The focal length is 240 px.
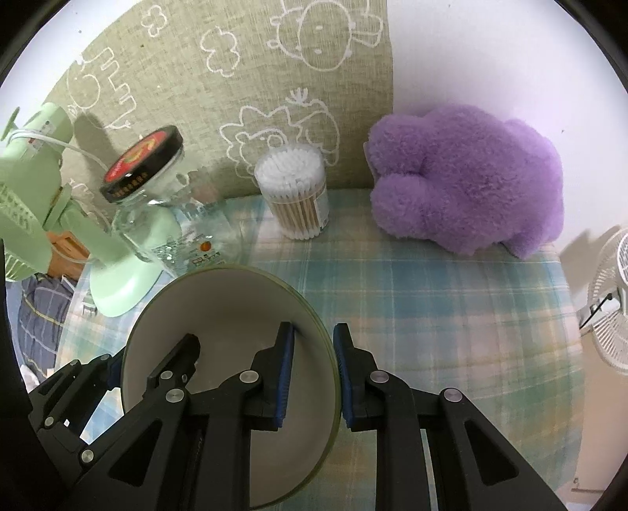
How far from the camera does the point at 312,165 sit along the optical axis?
0.179 meters

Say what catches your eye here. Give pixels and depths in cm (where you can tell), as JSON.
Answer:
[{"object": "white fan", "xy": [612, 302]}, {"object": "cotton swab tub", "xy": [298, 196], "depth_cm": 18.2}, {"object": "plaid tablecloth", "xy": [431, 298], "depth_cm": 18.1}, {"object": "purple plush toy", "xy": [467, 177], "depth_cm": 14.9}]

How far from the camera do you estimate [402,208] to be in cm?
18.1

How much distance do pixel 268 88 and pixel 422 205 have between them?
171mm

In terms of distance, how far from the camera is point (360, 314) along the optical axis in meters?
0.186

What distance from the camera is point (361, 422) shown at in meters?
0.065

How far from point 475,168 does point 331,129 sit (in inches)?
5.44

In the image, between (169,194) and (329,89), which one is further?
(329,89)

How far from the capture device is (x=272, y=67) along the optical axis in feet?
0.506

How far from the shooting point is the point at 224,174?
0.264 metres

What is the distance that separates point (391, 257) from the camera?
0.679ft

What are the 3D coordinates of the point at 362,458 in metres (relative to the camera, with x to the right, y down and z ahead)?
(0.035, 0.132, 0.129)

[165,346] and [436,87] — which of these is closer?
[165,346]

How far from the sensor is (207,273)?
0.128 m

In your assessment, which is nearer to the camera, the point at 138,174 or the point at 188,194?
the point at 138,174

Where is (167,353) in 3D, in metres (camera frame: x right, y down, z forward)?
(-0.083, 0.049, 0.115)

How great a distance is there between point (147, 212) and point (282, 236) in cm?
13.3

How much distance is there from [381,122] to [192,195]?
0.525 ft
